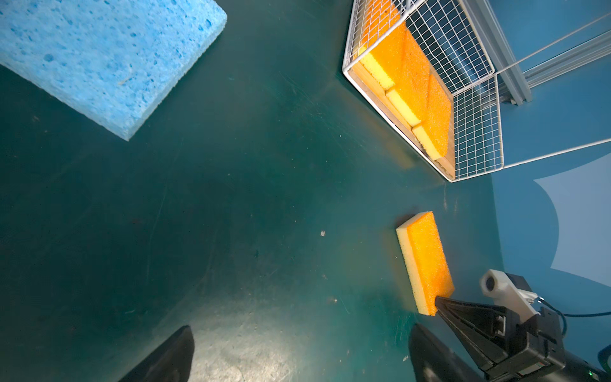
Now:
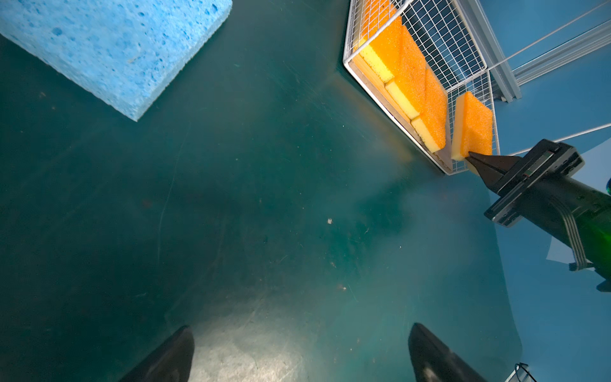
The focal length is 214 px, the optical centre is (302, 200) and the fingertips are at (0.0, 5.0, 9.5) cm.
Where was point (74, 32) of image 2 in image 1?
[65, 57]
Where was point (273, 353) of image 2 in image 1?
[261, 365]
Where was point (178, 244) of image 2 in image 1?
[167, 261]
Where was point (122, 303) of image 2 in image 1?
[111, 320]
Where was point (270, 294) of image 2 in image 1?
[259, 308]
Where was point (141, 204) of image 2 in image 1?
[131, 223]
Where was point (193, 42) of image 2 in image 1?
[185, 60]
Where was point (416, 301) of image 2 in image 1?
[410, 312]
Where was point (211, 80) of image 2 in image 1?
[205, 95]
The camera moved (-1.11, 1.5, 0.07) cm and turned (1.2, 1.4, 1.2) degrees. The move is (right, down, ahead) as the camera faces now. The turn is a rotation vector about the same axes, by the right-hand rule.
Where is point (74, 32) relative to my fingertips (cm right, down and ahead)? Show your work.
Match in image 1: (65, 57)
Lens distortion: small
Without the rotation = (65, 57) rotated by (-1.2, -1.4, -1.2) degrees = (53, 65)
Shift in y = 65 - 32 = 33 px
Pixels from centre = 65 - 200 = -135 px
Depth = (focal length * move down - pixels from centre * move ahead) / shift = (214 * 1.5 - (-135) * 0.07) / 33 = (321 - (-9.45)) / 33 = 330.45 / 33 = 10.0 cm
Right of the camera ~ -10.7 cm
Down from the camera ~ -7.4 cm
From the fingertips = (right, down, depth) - fingertips = (-10.7, -7.4, 10.0) - (0.0, 5.0, 9.5) = (-10.7, -12.4, 0.5) cm
Is that point where the fingertips would close? no
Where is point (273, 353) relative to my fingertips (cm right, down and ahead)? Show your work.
Match in image 1: (261, 365)
Lens distortion: small
Without the rotation = (261, 365) rotated by (-1.2, -1.4, -1.2) degrees = (258, 374)
Shift in y = 374 - 353 = 21 px
Pixels from centre = 374 - 200 = 174 px
Depth = (focal length * move down - pixels from centre * move ahead) / shift = (214 * 1.5 - 174 * 0.07) / 21 = (321 - 12.18) / 21 = 308.82 / 21 = 14.7 cm
Right of the camera ~ -2.0 cm
Down from the camera ~ 9.8 cm
From the fingertips = (right, down, depth) - fingertips = (-2.0, 9.8, 14.7) - (0.0, 5.0, 9.5) = (-2.0, 4.8, 5.2) cm
Is that point where the fingertips would close? no
